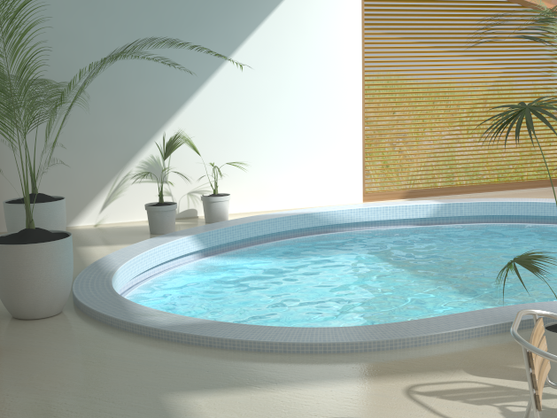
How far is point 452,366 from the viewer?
499cm

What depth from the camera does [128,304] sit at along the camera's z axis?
6403 mm

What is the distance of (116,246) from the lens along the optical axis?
9271 millimetres

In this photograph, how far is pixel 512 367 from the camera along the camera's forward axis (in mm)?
4925

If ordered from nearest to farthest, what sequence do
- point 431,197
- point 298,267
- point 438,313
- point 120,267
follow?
point 438,313 < point 120,267 < point 298,267 < point 431,197

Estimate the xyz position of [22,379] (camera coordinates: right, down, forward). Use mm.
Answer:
(-1634, 1089, 4974)

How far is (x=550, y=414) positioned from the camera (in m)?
4.21

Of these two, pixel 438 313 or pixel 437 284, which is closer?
pixel 438 313

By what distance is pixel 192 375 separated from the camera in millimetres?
4948

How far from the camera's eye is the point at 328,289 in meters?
8.04

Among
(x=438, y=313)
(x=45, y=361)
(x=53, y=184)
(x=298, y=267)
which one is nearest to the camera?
(x=45, y=361)

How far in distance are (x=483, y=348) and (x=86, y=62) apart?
707 cm

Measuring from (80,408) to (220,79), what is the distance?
7.24 m

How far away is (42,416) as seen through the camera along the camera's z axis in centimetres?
438

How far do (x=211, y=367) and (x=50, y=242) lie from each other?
6.23 feet

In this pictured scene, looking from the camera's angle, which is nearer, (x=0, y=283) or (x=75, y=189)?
(x=0, y=283)

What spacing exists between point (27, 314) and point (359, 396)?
3.04m

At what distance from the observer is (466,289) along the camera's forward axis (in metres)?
7.88

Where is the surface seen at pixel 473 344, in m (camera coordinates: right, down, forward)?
(1.36, 0.94, 5.41)

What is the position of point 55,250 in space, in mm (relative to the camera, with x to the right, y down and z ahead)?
(-1763, 327, 6211)

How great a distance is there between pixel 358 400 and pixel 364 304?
300 centimetres

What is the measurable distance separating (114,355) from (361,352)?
1701 mm
